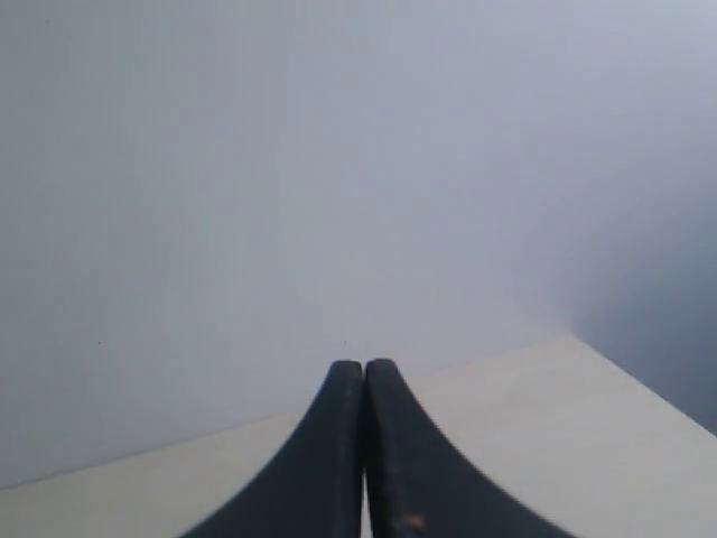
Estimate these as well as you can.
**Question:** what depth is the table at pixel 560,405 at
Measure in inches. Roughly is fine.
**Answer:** 27 inches

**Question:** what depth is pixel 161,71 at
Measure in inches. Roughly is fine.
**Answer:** 23 inches

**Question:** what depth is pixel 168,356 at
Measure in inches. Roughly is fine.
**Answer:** 28 inches

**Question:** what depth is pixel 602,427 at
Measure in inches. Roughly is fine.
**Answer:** 25 inches

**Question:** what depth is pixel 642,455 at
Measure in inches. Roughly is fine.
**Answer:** 23 inches

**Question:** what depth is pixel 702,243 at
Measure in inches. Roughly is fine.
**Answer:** 32 inches

